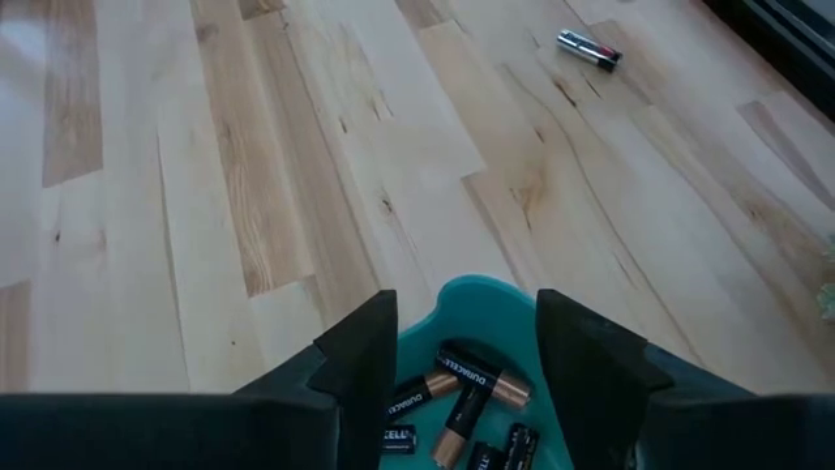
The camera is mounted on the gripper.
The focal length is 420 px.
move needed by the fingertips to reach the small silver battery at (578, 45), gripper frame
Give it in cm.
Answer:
Right 10.7 centimeters; up 8.1 centimeters; forward 25.5 centimeters
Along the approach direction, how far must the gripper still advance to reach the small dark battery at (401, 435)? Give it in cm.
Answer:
6.7 centimeters
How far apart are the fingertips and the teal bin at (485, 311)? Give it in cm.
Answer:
8.4 centimeters
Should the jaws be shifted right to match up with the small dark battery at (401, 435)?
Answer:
No
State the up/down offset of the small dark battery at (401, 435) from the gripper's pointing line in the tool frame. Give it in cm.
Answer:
Down 11.2 centimeters
